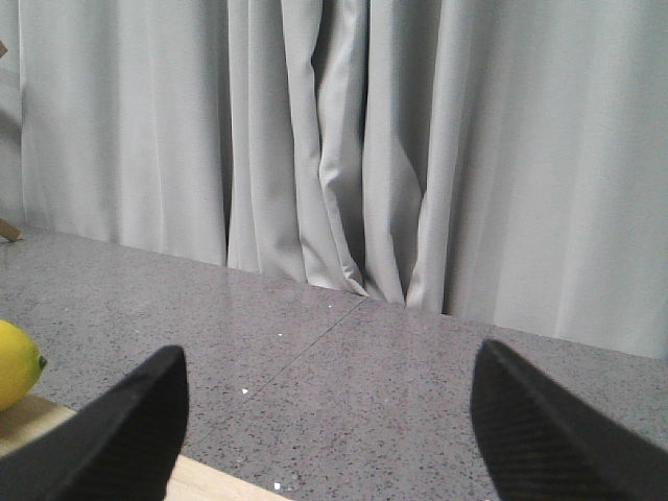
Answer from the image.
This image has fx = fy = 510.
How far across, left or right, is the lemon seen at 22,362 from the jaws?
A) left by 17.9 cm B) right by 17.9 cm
A) left by 17.9 cm
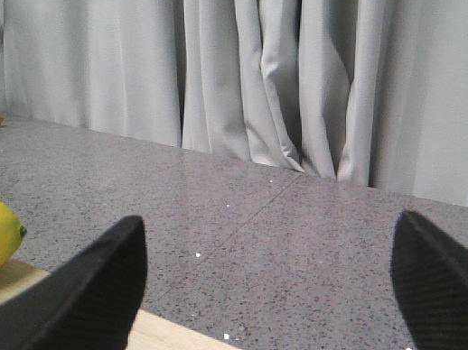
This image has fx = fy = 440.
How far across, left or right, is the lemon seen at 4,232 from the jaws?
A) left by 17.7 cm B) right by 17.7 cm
A) left by 17.7 cm
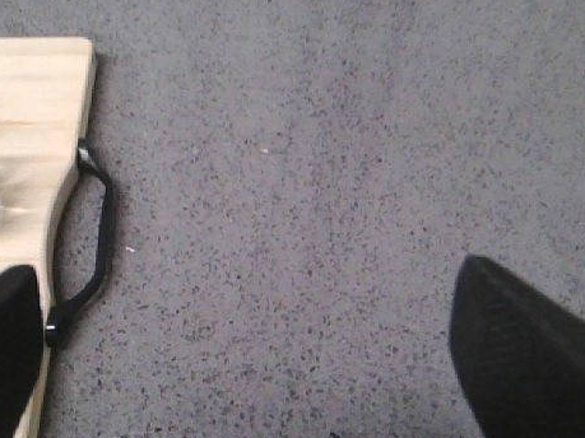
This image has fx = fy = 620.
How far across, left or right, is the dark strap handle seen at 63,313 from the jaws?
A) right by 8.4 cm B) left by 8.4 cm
B) left by 8.4 cm
